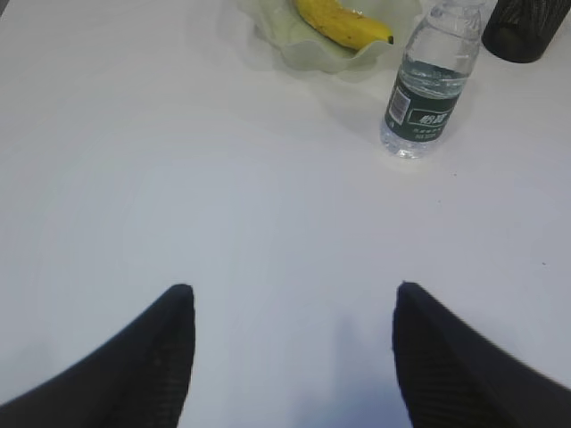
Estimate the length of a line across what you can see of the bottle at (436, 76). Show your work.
Actual size ≈ 5.6 cm
Edges: (401, 64), (463, 86)
Apparent size = sqrt((463 - 401)^2 + (86 - 64)^2) = 66 px
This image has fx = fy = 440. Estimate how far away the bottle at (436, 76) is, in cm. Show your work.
Depth = focal length * actual size / apparent size = 440 * 5.6 / 66 = 37.3 cm
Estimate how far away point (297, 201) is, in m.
0.41
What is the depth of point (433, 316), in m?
0.10
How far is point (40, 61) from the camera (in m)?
0.50
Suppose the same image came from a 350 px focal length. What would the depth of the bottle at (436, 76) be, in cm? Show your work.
Depth = focal length * actual size / apparent size = 350 * 5.6 / 66 = 29.7 cm
